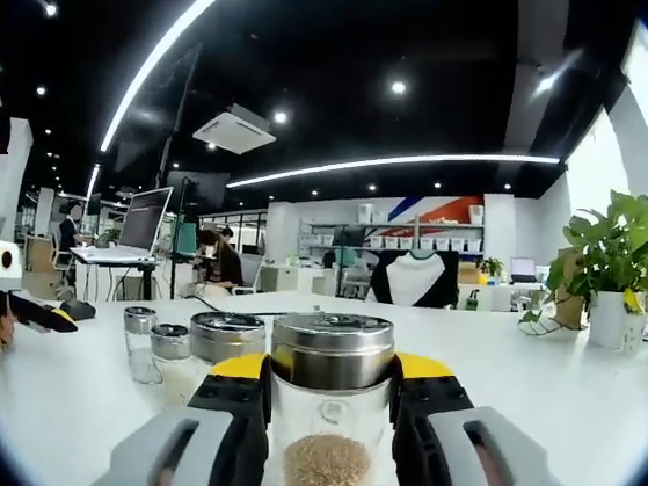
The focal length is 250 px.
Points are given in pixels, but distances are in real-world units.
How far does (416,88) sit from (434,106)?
40.4 centimetres

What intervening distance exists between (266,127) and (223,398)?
343.3 centimetres

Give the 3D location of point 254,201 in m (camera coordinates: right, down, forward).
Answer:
(-1.735, -1.041, 5.880)

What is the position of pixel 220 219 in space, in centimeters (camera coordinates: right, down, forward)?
(-268.7, -60.7, 596.9)

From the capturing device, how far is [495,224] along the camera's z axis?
13.009ft

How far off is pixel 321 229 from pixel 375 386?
5.713m

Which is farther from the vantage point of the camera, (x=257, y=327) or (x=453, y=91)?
(x=453, y=91)

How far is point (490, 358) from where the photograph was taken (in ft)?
1.109

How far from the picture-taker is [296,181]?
546.2cm

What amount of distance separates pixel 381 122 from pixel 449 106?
103.0cm

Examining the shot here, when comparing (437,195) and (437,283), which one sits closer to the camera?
(437,283)

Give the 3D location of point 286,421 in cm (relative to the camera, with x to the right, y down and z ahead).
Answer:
(-1.7, 7.6, 8.4)

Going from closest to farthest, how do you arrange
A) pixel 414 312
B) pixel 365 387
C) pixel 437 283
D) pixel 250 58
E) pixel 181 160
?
1. pixel 365 387
2. pixel 414 312
3. pixel 437 283
4. pixel 250 58
5. pixel 181 160

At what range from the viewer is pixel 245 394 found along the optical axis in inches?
2.66

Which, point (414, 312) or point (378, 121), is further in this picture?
point (378, 121)

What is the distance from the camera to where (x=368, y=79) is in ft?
7.599

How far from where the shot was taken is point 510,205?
12.640 feet

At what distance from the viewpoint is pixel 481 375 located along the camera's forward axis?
0.281m

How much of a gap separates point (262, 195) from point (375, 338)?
20.152ft

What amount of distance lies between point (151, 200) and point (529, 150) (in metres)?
4.629

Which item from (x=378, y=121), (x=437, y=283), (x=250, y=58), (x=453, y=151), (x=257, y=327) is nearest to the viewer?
(x=257, y=327)

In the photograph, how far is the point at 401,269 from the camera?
3.750 ft

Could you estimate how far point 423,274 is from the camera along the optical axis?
1041 millimetres
